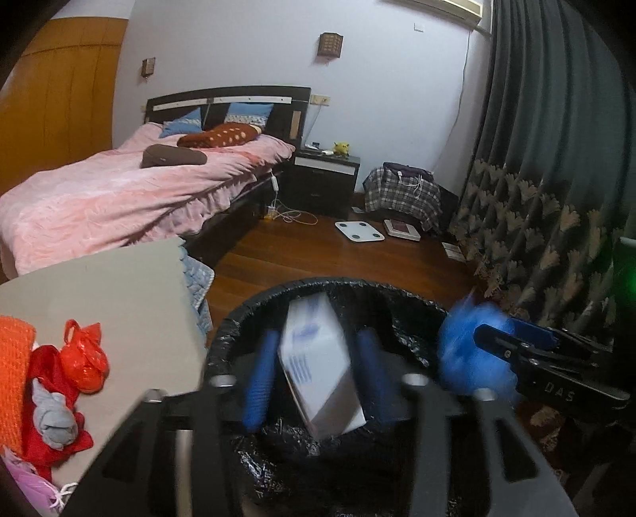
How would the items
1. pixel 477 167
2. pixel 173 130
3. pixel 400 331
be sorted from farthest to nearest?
pixel 173 130 > pixel 477 167 > pixel 400 331

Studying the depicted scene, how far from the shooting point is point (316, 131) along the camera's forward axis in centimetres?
184.8

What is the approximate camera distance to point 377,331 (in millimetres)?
368

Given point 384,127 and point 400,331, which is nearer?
point 400,331

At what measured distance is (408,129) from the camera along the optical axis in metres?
1.70

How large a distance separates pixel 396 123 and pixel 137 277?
82.24 inches

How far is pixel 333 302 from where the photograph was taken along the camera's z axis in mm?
348

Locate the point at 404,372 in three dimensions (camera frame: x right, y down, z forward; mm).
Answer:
(35, 41, 89)

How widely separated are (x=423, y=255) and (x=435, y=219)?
1.468 ft

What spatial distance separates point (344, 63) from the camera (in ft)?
4.86

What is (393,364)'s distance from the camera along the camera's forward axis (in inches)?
3.72

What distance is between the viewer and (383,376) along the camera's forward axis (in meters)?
0.09

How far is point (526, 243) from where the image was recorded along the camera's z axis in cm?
88.2

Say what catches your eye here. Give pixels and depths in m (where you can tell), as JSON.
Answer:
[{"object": "grey table", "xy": [119, 286], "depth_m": 0.272}, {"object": "black-lined trash bin", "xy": [254, 314], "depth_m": 0.265}, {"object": "grey wad", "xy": [54, 418]}, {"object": "orange mesh", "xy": [14, 374]}, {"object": "blue plastic bag", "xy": [465, 354]}, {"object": "red bag", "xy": [82, 358]}]

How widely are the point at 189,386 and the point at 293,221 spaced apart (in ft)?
5.22

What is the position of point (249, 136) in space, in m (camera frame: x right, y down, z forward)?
(-0.502, -0.981, 1.533)

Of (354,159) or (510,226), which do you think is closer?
(510,226)

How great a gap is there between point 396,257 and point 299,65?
181.3cm
